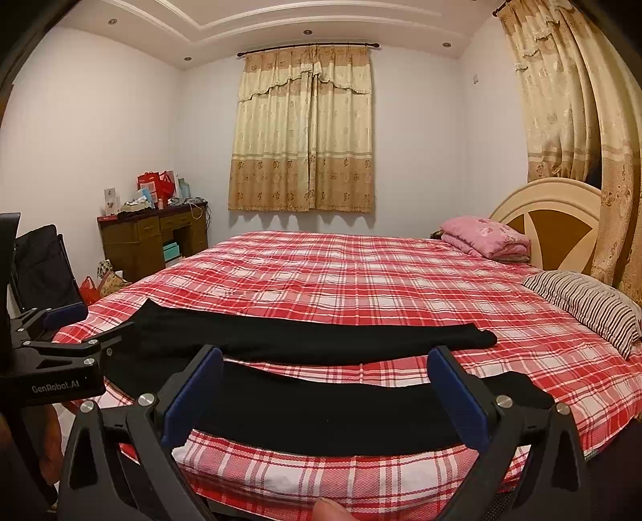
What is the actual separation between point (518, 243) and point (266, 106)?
2499 mm

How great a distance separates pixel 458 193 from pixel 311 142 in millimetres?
1545

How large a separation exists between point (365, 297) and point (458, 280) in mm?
409

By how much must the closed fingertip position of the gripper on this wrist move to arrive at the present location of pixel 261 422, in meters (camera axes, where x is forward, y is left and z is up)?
(0.161, 0.086, -0.166)

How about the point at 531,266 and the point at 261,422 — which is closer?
the point at 261,422

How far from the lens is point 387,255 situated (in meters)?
1.14

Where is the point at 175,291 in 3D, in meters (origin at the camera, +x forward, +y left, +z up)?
(0.651, 0.443, -0.045)

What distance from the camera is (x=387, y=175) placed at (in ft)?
7.23

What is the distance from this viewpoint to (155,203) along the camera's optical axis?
1927 millimetres

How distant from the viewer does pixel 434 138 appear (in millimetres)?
2006

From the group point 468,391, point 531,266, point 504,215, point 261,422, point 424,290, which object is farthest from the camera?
point 504,215

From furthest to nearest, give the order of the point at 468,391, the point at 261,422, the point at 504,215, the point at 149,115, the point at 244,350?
the point at 149,115 → the point at 504,215 → the point at 244,350 → the point at 261,422 → the point at 468,391

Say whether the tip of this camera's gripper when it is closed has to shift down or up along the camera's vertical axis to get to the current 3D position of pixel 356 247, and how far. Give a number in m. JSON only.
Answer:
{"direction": "up", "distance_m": 0.189}

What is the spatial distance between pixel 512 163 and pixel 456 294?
1382 mm

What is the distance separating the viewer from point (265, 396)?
1.095 feet

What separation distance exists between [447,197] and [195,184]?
9.045ft

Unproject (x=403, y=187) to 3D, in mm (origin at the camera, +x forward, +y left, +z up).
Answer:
(2219, -797, 867)

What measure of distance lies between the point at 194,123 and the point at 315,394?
310.4 centimetres

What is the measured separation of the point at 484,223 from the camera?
47.98 inches

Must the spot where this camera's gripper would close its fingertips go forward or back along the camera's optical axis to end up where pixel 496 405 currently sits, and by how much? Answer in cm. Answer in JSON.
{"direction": "back", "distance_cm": 6.6}

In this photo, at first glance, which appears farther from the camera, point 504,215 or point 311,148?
point 311,148

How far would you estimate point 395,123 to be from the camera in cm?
201.9

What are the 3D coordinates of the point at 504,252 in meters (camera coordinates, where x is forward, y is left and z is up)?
(1.053, -0.976, 0.126)

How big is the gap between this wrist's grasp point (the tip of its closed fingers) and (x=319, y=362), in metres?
0.31

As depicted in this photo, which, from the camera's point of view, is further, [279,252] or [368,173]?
[368,173]

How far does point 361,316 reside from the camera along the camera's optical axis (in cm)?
58.8

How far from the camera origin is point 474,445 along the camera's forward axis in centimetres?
6.2
